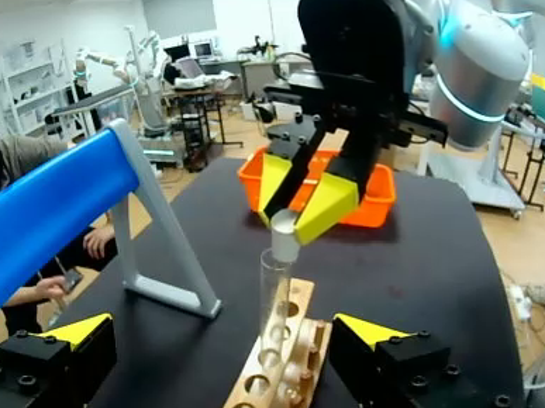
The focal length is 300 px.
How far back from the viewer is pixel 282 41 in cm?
460.5

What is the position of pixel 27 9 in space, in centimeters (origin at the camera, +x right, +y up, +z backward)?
(-350.0, 307.2, -262.2)

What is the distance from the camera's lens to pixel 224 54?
5.136 metres

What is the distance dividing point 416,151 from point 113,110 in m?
4.907

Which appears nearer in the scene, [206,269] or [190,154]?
[206,269]

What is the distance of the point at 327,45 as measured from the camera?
18.9cm

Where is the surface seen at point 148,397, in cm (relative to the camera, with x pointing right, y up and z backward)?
(-13.5, -22.9, -27.5)

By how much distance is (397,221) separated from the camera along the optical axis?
1.837 feet

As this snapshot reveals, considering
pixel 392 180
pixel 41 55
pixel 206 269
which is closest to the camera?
pixel 206 269

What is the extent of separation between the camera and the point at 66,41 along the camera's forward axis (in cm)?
353.8

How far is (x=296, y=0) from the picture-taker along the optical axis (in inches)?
163.34

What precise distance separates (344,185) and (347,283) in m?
0.288

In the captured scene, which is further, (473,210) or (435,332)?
(473,210)

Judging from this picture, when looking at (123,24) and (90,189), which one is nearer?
(90,189)

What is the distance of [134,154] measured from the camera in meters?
0.282

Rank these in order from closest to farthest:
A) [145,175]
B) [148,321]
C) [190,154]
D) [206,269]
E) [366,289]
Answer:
[145,175], [148,321], [366,289], [206,269], [190,154]

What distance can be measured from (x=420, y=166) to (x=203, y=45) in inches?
187.58

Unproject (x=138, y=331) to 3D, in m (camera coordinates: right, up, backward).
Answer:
(-0.180, -0.179, -0.359)

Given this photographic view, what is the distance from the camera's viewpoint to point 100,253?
0.920 meters

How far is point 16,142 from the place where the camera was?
699mm

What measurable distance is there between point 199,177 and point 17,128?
4.114 m

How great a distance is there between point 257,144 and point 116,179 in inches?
114.01

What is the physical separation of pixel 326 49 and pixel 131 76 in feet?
9.353
